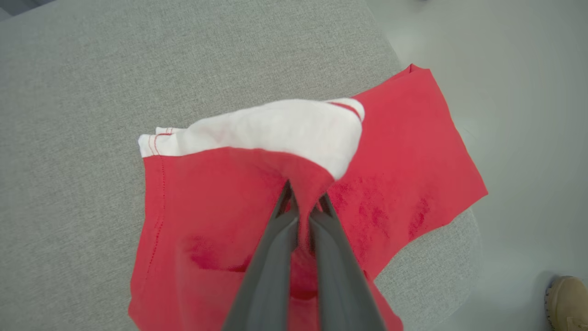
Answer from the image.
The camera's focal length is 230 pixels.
How far back from the lens is pixel 334,93, in meters? Answer: 0.229
Report the depth value at pixel 53,85. [meters] Answer: 0.199
Please tell me the depth of pixel 90,137 as seen from the camera. [meters] Answer: 0.193
What's the distance to pixel 77,162 from the camera position, in meters? Answer: 0.189
depth of pixel 378,162
[meters] Answer: 0.202
